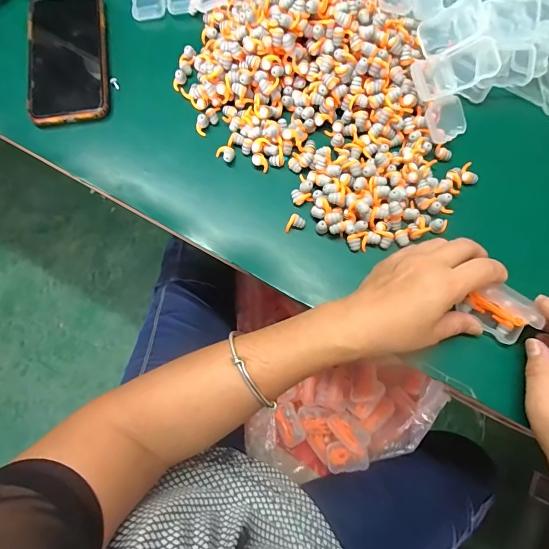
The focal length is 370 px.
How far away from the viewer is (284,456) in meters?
0.503

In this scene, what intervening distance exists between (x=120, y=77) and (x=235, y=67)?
122 mm

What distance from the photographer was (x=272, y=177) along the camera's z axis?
0.356 m

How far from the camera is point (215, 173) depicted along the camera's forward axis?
35.6 cm

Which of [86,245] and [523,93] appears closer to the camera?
[523,93]

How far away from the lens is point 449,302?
0.899 feet

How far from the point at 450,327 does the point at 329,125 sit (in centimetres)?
22.0

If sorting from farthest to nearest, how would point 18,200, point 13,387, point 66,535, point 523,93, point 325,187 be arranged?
point 18,200 > point 13,387 > point 523,93 > point 325,187 > point 66,535

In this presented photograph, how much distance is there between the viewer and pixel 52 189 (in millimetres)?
1059

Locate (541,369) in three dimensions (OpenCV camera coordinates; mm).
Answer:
(205, 73, 287)

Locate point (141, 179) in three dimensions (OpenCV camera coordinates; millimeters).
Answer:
(-130, -92, 353)

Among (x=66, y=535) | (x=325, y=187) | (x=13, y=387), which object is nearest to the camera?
(x=66, y=535)

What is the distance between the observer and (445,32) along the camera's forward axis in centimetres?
38.4

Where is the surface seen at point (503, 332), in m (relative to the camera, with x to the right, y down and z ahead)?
(0.194, 0.049, 0.316)

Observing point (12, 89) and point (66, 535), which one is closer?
point (66, 535)

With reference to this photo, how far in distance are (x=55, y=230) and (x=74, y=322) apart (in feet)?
0.976

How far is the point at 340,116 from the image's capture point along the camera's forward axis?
368 mm

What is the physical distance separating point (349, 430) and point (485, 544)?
2.335 ft

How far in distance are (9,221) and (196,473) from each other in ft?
3.696

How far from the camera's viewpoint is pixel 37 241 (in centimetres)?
109.6

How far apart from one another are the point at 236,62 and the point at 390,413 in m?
0.461

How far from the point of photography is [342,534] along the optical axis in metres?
0.446
